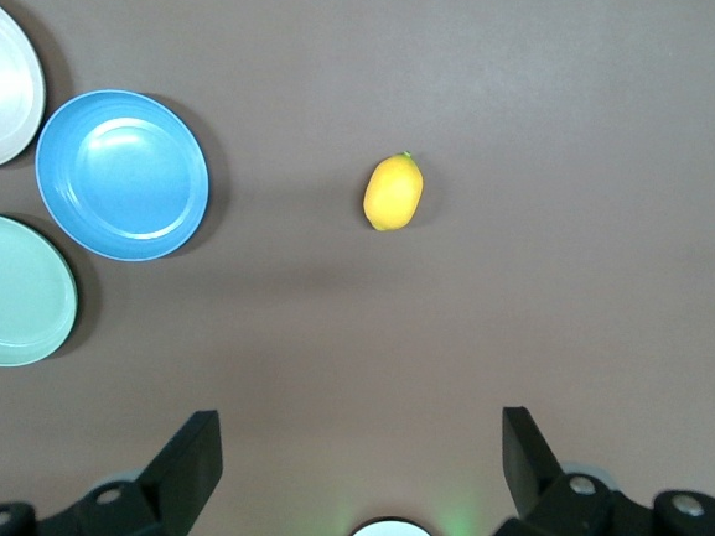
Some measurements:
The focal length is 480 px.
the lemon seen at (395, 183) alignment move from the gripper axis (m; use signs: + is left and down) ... -0.016, -0.080
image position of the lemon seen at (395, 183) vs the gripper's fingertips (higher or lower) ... higher
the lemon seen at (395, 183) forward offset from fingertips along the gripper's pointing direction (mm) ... 362
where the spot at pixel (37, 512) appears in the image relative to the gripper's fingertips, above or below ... below
